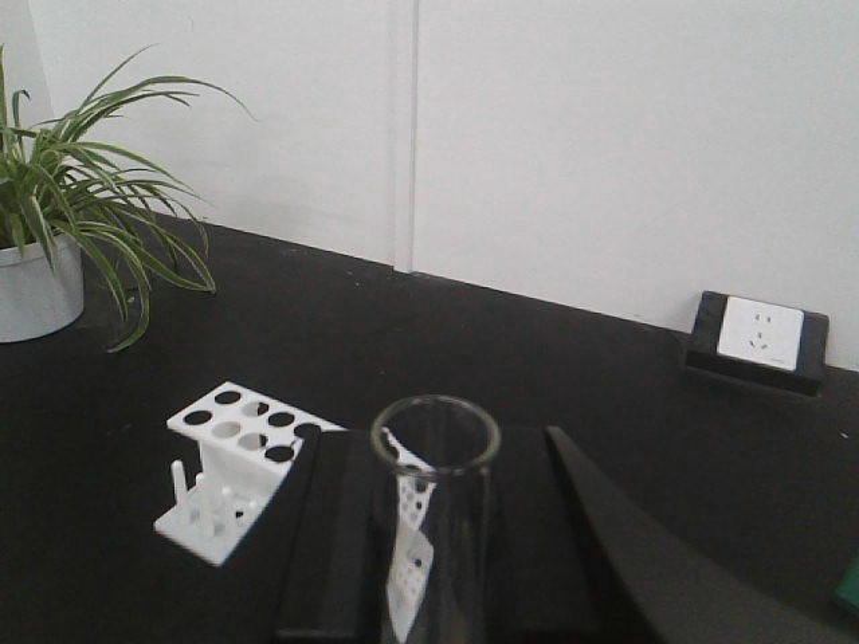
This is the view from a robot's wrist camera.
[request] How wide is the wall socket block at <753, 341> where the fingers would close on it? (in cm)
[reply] Probably around 10.0 cm.
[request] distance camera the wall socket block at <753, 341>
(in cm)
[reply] Around 80.2 cm.
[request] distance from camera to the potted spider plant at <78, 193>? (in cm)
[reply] The depth is 80.8 cm.
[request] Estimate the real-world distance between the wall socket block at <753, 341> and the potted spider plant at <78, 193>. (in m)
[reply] 0.832 m
